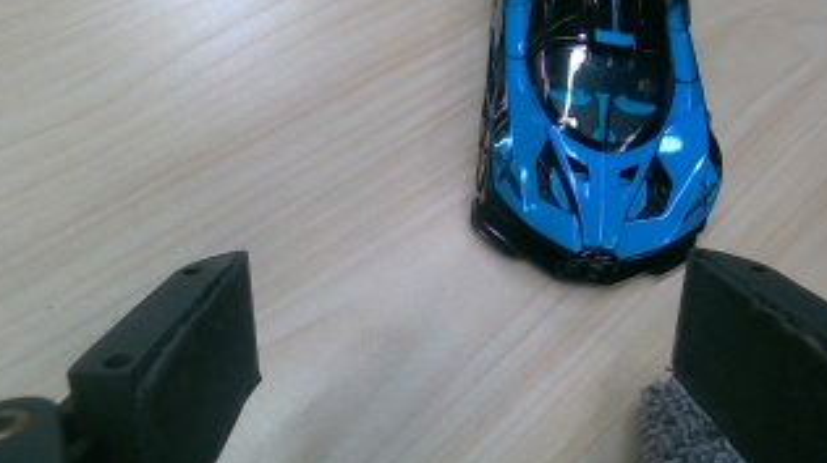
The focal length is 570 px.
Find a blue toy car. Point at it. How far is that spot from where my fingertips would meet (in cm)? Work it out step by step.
Where the fingertips would meet: at (459, 283), depth ≈ 11.4 cm
Blue toy car: at (600, 160), depth ≈ 15.9 cm
Ahead = object depth − fingertip depth = 15.9 − 11.4 = 4.5 cm
Right of the fingertips ≈ 4.3 cm
Down from the fingertips ≈ -3.1 cm
Distance = √(ahead² + right² + down²) = √(4.5² + 4.3² + (-3.1)²) = 7.0 cm
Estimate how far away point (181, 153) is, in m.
0.18
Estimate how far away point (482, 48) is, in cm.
20.6
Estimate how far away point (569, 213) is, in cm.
15.5
